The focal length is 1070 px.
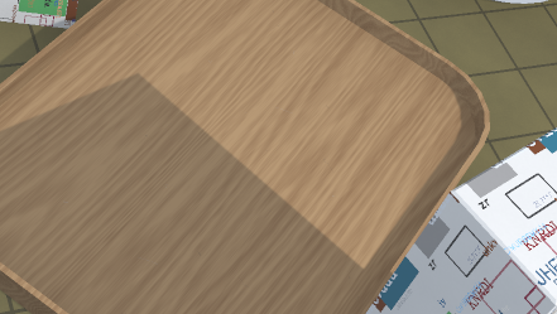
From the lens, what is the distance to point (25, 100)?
1.666 feet

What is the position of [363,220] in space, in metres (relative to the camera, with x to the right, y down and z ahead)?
(0.041, 0.030, 0.519)

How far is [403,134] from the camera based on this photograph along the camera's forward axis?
559mm

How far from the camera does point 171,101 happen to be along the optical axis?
0.531m

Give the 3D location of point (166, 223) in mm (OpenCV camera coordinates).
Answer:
(-51, 31, 488)

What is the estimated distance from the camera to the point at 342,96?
564mm

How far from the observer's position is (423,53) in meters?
0.586

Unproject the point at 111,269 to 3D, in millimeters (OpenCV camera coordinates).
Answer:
(-73, 49, 467)

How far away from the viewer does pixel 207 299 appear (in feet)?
1.544

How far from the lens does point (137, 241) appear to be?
0.478 meters

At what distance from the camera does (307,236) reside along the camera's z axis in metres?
0.505

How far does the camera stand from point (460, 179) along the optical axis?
0.535 meters
